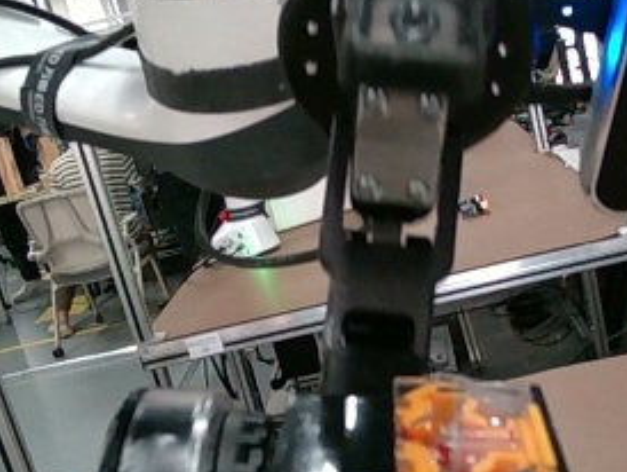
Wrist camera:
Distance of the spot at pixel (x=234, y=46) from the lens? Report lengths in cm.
32.6 centimeters
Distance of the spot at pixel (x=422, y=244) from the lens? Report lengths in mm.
239 millimeters
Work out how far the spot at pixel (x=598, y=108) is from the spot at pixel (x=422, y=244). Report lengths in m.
0.071 meters
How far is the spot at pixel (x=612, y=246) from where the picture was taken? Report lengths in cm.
194.3 centimeters
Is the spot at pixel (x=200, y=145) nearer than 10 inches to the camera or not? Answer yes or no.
no
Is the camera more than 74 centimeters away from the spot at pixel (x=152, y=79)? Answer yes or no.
no
